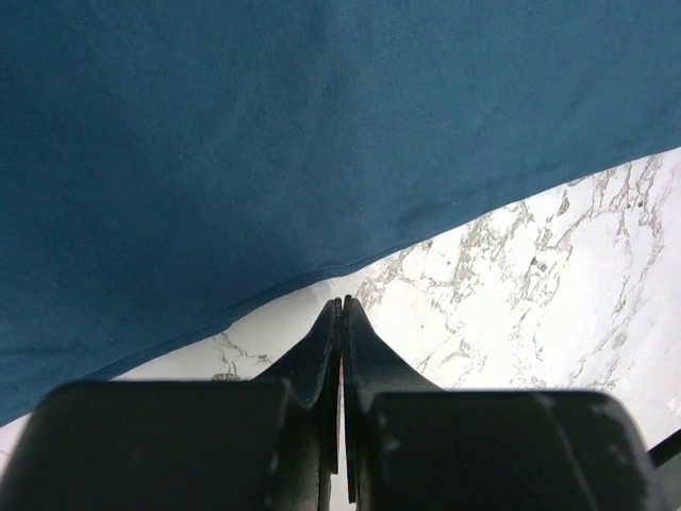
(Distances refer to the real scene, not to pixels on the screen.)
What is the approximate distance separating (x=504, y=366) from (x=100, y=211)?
20.2cm

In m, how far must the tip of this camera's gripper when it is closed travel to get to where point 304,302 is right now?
0.01

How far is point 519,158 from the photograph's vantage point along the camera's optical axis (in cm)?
16.6

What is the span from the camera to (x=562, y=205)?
19.1 centimetres

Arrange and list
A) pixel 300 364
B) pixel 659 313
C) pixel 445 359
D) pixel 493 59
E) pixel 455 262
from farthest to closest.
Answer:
pixel 659 313 → pixel 445 359 → pixel 455 262 → pixel 493 59 → pixel 300 364

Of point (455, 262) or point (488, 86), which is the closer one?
point (488, 86)

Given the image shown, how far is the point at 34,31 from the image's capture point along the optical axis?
9.5 cm

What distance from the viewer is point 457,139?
0.498 feet

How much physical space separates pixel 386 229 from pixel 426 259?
0.03 metres

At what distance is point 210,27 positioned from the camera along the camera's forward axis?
4.25 inches

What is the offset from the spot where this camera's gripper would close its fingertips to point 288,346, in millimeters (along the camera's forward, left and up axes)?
(12, 21, -16)

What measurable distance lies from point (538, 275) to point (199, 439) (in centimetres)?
20.3

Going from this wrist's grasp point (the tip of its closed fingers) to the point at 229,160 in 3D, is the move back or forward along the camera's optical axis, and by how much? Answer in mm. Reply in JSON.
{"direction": "back", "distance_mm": 26}

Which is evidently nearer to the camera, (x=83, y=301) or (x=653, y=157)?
(x=83, y=301)

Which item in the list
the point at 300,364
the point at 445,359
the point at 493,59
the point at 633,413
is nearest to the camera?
the point at 300,364

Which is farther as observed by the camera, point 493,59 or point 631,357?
point 631,357

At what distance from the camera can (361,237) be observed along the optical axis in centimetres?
15.2

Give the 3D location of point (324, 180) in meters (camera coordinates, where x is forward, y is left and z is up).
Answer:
(0.138, 0.007, 0.025)

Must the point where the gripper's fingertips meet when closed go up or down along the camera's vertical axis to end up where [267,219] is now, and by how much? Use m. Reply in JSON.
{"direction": "up", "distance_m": 0.031}

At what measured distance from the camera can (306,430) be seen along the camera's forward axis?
1.78 inches

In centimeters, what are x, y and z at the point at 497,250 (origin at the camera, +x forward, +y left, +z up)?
(18.6, -6.7, 0.3)

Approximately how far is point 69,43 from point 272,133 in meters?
0.05

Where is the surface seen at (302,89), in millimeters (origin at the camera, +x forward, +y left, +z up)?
(124, 13, 50)

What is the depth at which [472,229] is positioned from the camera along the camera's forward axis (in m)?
0.17

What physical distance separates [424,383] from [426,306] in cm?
10.7

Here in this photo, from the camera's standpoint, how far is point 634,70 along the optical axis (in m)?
0.17

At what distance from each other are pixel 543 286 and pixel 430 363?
0.230ft
